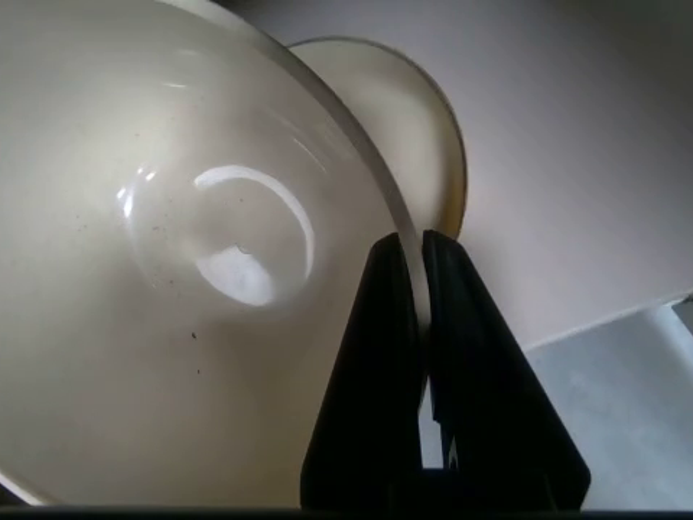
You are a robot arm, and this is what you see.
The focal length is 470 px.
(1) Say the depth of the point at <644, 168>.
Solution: Around 186 millimetres.
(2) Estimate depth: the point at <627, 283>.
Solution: The point at <627, 283> sits about 182 millimetres away.
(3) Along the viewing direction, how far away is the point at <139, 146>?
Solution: It's 177 millimetres away.
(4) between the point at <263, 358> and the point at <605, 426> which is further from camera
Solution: The point at <605, 426> is further.
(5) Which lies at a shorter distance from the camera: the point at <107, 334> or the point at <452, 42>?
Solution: The point at <107, 334> is the nearer one.
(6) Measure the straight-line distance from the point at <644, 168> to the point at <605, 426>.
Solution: They're about 428 millimetres apart.
